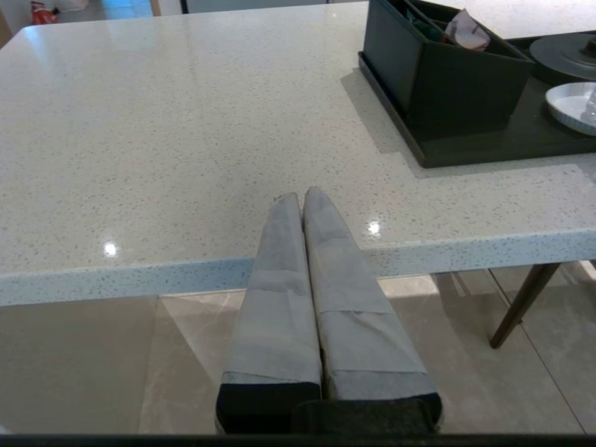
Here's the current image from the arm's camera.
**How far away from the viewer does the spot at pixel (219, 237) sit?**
9.9 inches.

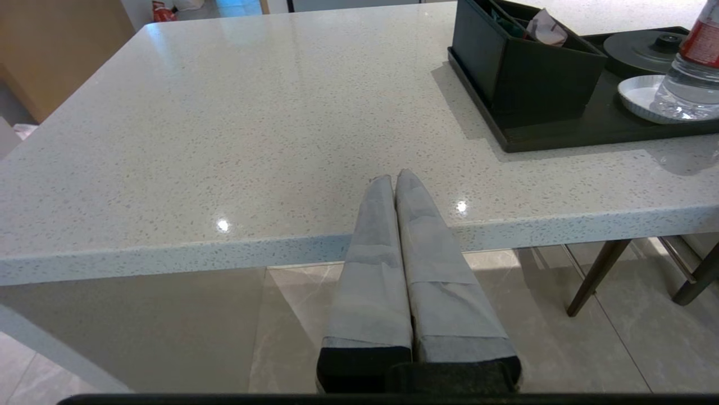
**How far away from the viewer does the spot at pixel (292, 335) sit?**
43.5 inches.

